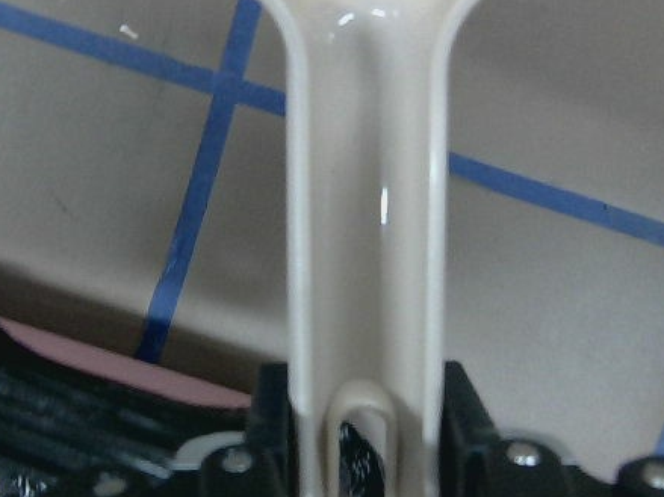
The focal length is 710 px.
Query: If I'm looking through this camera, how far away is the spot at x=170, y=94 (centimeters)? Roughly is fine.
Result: Roughly 25 centimeters
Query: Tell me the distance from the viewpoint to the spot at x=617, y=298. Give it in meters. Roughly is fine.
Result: Roughly 0.27 meters
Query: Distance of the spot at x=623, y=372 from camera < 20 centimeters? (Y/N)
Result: N
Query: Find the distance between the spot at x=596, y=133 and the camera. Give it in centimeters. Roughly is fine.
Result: Roughly 26 centimeters
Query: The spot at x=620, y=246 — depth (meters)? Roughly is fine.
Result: Roughly 0.27 meters
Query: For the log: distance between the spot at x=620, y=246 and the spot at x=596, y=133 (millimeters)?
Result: Roughly 43 millimeters
